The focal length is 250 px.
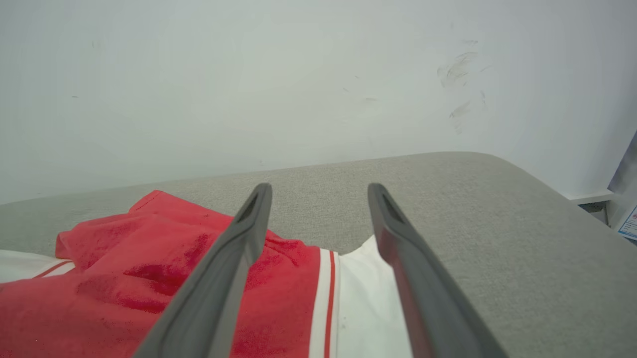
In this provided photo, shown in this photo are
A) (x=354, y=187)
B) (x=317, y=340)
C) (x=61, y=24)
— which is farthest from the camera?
(x=61, y=24)

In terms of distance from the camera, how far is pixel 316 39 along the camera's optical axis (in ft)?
1.58

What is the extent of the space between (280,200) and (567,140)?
2.463 feet

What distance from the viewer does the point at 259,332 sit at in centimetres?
17.4

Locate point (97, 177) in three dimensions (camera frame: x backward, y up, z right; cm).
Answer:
(-60.5, -0.4, -56.6)

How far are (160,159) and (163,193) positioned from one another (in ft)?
0.98

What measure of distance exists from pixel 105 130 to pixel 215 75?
0.30 m

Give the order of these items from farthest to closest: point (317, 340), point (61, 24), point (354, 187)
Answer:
point (61, 24)
point (354, 187)
point (317, 340)

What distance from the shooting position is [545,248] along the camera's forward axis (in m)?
0.23

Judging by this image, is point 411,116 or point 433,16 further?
point 411,116

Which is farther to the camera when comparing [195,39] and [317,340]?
[195,39]

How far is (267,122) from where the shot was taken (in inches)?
21.80

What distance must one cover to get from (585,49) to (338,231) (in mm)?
702

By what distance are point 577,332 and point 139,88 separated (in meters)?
0.73

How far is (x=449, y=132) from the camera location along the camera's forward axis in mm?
578

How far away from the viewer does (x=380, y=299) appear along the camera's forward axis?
194 mm

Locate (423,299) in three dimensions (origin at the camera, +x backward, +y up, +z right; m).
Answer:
(-0.063, -0.032, 0.028)

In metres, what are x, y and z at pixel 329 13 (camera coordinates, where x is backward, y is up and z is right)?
(-0.462, 0.314, 0.023)

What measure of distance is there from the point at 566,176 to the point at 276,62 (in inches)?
32.36

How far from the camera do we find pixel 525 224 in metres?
0.26

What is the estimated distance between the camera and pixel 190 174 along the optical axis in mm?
607

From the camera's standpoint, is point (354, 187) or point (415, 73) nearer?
point (354, 187)

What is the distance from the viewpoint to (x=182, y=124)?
21.65 inches
